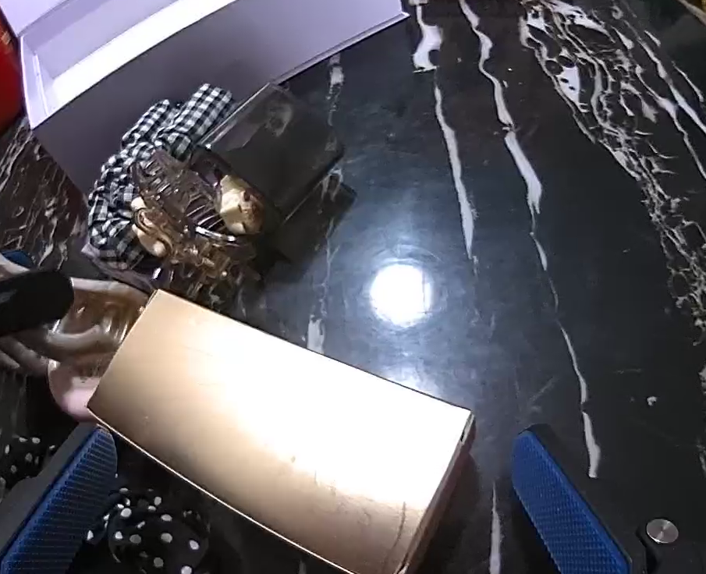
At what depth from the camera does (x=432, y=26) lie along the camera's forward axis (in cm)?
25.7

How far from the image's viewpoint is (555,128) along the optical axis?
19.6 cm

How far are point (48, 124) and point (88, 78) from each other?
0.17 m

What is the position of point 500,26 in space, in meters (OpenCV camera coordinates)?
(0.091, -0.154, 0.247)

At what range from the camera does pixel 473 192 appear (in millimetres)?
185

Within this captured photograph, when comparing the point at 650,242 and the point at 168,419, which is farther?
the point at 650,242

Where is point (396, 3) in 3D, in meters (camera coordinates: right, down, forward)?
(0.030, -0.173, 0.257)

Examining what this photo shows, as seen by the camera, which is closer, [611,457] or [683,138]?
[611,457]

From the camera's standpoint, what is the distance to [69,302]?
144 millimetres

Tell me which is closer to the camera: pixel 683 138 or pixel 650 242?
pixel 650 242

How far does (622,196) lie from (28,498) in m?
0.21

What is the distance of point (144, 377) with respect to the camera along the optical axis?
0.406 feet

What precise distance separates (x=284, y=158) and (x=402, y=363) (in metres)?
0.08

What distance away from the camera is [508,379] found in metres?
0.14

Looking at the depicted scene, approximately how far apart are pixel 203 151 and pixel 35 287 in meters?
0.08

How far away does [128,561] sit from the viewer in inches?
4.44

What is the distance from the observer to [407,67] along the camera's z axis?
9.34 inches

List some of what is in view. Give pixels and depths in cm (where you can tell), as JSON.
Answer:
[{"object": "gold case", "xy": [285, 440], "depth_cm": 10.7}, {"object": "dark glass block", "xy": [278, 143]}]
